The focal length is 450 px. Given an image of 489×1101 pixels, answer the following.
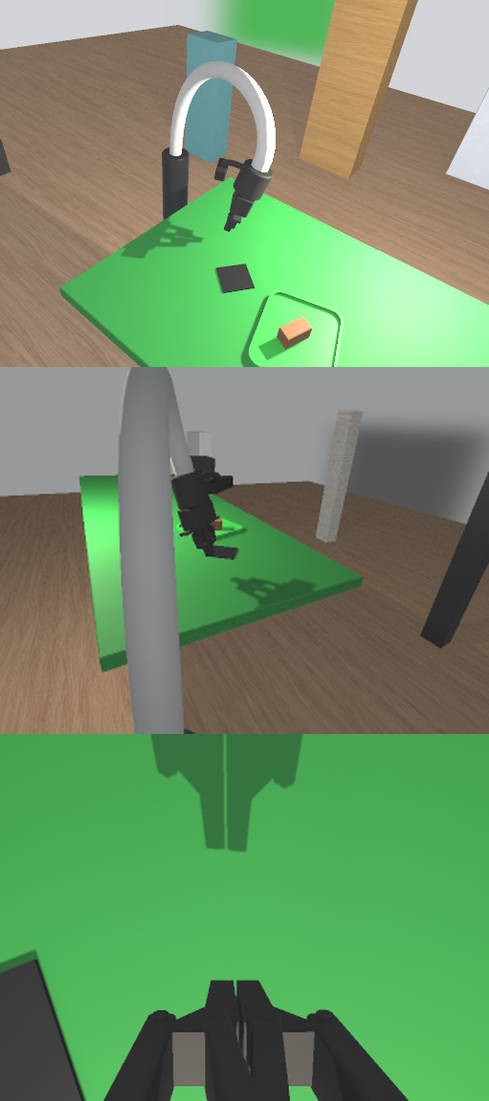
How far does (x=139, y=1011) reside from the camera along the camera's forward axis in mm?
197

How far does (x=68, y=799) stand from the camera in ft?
0.648

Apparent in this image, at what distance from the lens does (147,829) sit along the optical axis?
0.649 feet

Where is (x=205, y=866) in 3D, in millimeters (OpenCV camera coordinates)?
(-17, -22, 198)

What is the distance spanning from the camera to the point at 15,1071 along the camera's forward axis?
19.4 cm

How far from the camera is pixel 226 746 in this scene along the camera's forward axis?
19.8cm

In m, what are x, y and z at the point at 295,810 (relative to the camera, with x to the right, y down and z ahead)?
(0.022, -0.047, 0.199)

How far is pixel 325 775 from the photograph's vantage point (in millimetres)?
199

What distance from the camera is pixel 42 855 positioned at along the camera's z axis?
0.647ft

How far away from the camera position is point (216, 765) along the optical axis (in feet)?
0.650

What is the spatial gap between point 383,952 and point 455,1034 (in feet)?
0.140

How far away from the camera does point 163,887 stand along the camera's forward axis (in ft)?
0.649

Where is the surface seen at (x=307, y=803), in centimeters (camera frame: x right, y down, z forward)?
(2.8, -5.1, 19.9)
